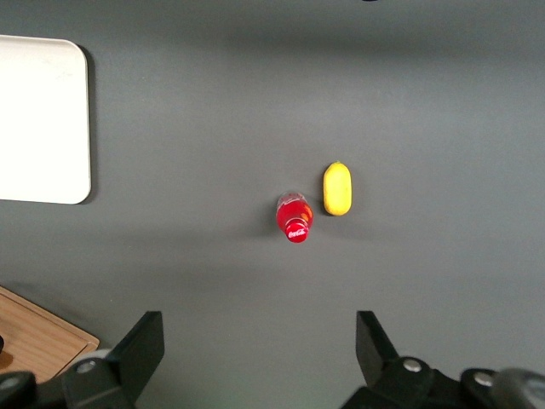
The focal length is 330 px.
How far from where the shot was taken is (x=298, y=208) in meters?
0.448

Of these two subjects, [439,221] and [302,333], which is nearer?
[439,221]

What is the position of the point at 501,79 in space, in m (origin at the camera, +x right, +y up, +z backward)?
(0.372, 0.207, -0.538)

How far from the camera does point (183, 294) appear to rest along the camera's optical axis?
60.9 centimetres

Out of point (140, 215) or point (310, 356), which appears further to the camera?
point (310, 356)

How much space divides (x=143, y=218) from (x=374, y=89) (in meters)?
0.455

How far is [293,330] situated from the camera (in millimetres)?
621

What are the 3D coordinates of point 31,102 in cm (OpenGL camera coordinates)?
(-41.4, 17.2, -54.8)

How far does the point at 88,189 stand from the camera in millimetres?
574

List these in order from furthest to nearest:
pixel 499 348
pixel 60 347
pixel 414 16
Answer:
pixel 499 348 > pixel 60 347 > pixel 414 16

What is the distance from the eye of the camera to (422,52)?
0.532 m

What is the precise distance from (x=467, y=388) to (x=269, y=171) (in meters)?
0.494

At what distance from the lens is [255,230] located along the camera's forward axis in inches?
23.06

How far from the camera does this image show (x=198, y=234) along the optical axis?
0.588 meters

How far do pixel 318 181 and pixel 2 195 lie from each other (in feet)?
1.839

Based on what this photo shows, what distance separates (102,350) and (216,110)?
1.659 ft

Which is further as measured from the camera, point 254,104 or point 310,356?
point 310,356

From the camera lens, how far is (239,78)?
540mm

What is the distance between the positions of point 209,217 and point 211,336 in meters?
0.232

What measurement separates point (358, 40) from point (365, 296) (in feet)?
1.464

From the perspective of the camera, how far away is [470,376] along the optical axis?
0.090 m

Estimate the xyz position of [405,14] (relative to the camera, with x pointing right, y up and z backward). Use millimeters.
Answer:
(207, 306, -522)

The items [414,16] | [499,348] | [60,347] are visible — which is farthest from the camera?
[499,348]
